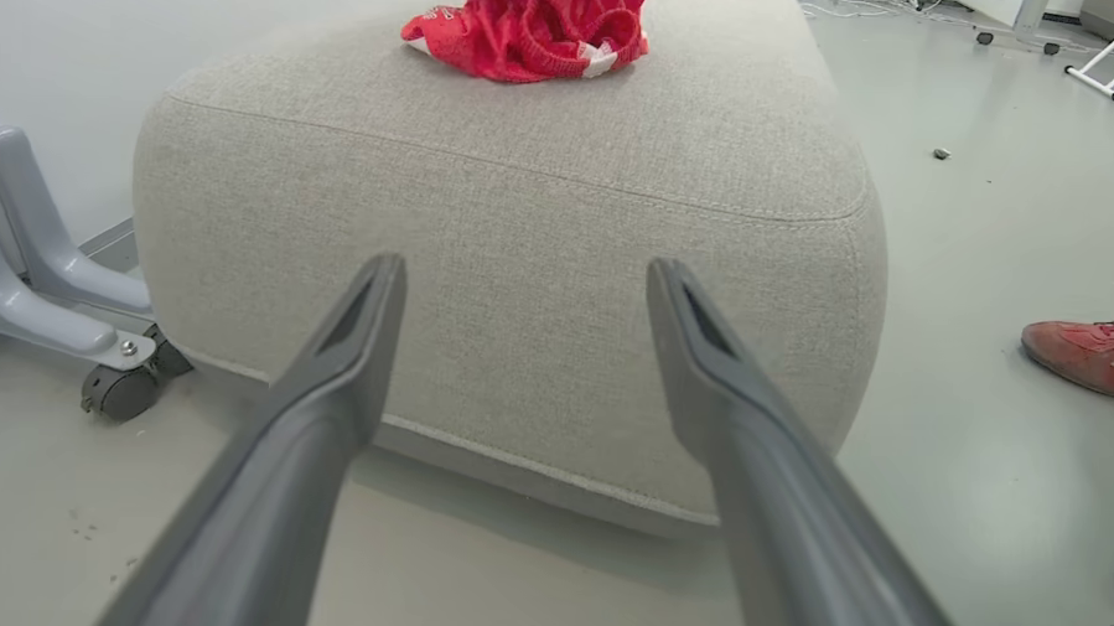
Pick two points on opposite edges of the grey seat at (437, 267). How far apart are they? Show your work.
Physical size ≈ 53.2 cm
Edge pixels: (151, 295), (885, 224)
Size in the image = √((885 − 151)² + (295 − 224)²) = 737 px
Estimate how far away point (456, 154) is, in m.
0.377
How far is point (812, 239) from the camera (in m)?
0.338
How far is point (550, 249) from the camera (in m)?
0.358
